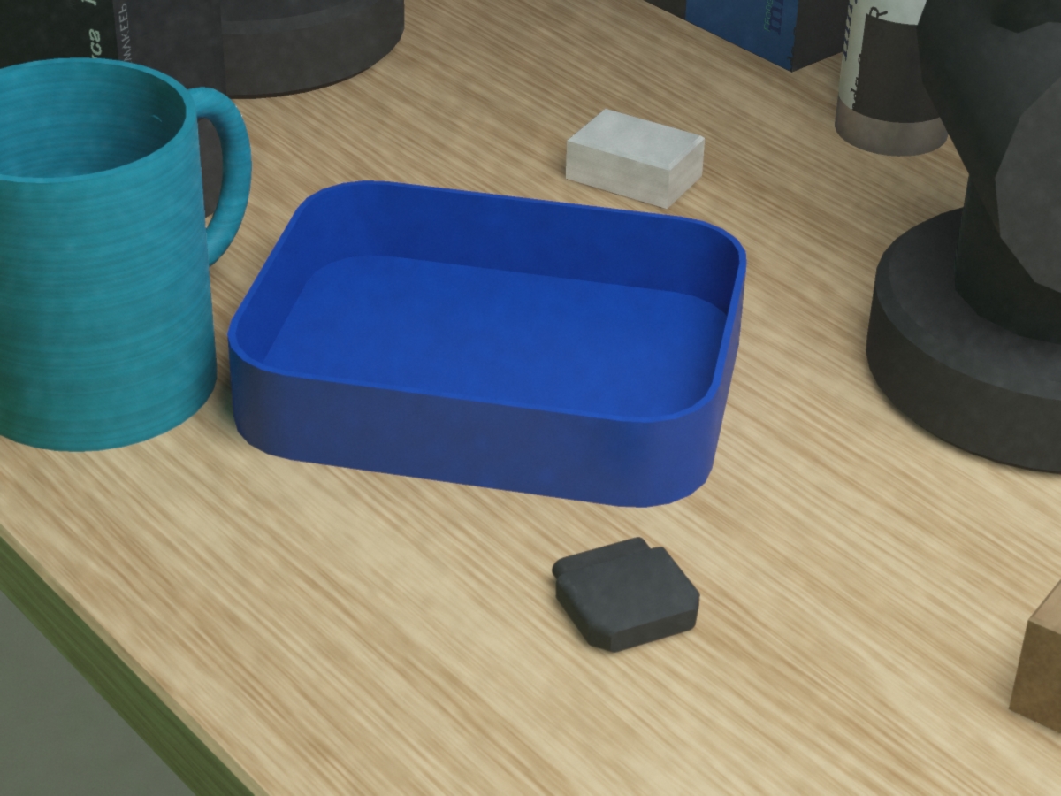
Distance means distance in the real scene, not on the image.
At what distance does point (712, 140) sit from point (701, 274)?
4.90 inches

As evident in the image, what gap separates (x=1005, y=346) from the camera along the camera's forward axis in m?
0.652

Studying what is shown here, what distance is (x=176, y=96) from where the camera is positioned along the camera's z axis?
2.130ft

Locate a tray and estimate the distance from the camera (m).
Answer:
(492, 336), 0.708 m

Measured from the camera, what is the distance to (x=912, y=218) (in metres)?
0.785

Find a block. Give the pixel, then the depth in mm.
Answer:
(635,158), 780 mm

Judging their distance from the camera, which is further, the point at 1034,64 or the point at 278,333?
the point at 278,333

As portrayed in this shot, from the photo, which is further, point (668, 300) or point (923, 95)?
point (923, 95)

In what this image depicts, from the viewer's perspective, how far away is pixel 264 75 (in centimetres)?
84.4

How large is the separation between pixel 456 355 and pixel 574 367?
40 millimetres

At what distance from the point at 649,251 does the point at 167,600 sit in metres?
0.224

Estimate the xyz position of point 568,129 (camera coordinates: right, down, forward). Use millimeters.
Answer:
(16, -109, 837)

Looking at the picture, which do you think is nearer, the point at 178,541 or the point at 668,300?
the point at 178,541

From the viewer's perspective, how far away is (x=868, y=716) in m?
0.565

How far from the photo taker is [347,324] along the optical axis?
0.712 meters

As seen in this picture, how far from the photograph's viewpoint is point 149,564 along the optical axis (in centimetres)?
61.1

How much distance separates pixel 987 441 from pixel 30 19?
35.5cm

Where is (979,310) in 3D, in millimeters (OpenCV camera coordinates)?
(145, -28, 665)

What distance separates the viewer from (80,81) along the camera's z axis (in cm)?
66.6
